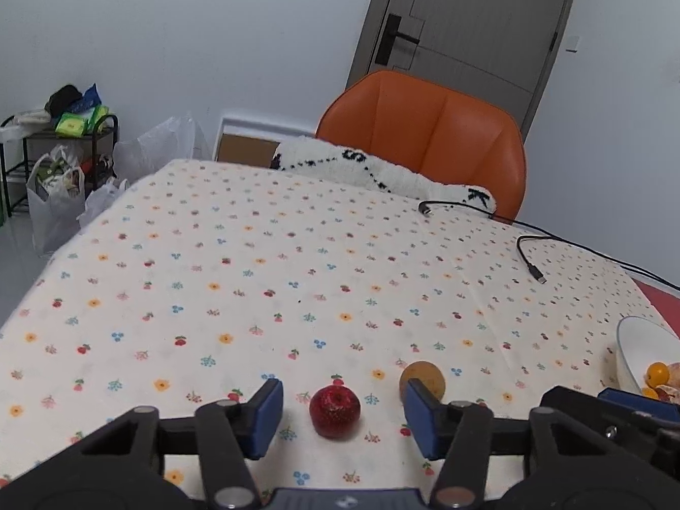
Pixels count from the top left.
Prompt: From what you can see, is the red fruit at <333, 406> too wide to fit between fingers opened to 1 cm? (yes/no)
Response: yes

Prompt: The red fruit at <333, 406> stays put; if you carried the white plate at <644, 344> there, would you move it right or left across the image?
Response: left

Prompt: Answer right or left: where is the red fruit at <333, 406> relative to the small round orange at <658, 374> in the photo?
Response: left

